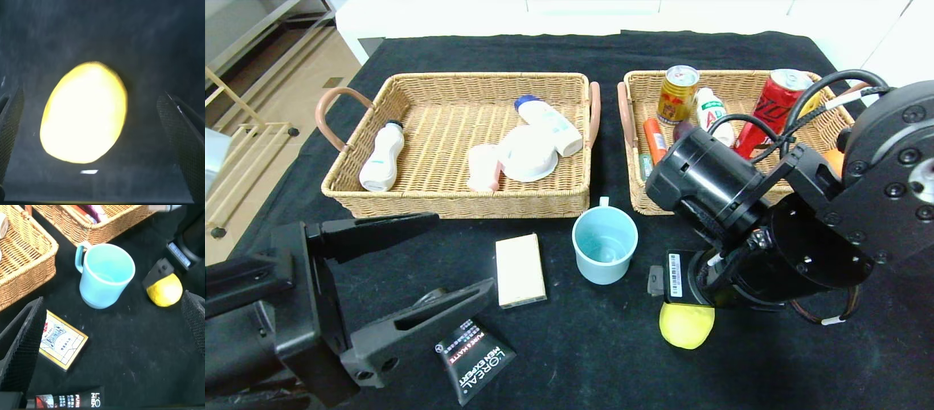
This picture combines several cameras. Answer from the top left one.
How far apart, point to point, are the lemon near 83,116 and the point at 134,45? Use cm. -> Around 6.7 centimetres.
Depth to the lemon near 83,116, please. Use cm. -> The lemon near 83,116 sits about 12.4 centimetres away.
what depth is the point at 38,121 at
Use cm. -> Its depth is about 17.3 centimetres.
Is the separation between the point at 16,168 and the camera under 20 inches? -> Yes.
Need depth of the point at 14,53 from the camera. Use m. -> Estimated at 0.139 metres.
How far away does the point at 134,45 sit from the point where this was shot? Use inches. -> Maybe 5.7 inches.
